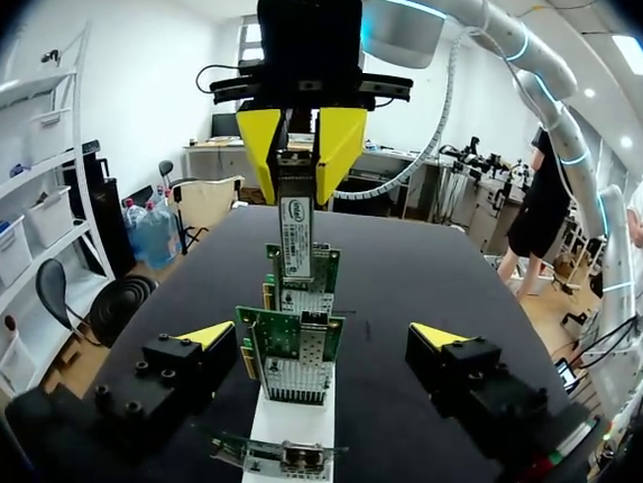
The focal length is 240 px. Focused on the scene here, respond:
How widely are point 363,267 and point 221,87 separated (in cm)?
37.9

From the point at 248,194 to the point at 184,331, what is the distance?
9.662 ft

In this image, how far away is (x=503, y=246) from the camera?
1.592 m

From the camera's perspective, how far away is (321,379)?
162mm

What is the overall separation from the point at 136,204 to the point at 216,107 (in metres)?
1.885

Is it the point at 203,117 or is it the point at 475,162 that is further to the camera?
the point at 203,117

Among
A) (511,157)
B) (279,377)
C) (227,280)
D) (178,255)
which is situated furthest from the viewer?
(511,157)

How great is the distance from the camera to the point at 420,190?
2.749 m

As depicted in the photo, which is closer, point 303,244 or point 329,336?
point 303,244

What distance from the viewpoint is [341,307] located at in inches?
13.63

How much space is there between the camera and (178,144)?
2222 millimetres

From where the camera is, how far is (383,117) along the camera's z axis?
101.99 inches

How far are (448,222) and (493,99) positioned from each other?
1980 mm

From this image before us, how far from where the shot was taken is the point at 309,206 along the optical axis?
0.090 metres

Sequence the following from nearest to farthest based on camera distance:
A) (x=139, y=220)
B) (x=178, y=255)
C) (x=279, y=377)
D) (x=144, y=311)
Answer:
(x=279, y=377)
(x=144, y=311)
(x=139, y=220)
(x=178, y=255)

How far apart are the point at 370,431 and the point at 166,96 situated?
2.902m

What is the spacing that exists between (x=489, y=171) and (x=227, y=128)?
3.080 metres

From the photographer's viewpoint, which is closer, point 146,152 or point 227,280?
point 227,280

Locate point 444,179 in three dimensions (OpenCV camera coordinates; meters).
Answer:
(1.384, -0.696, 2.327)

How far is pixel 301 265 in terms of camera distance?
0.338ft

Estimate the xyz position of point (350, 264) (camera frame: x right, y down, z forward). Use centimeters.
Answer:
(5.6, 4.4, 44.7)

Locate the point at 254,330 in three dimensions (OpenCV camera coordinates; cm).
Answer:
(-4.0, 5.4, 13.1)

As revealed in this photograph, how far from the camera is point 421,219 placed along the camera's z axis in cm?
284.8
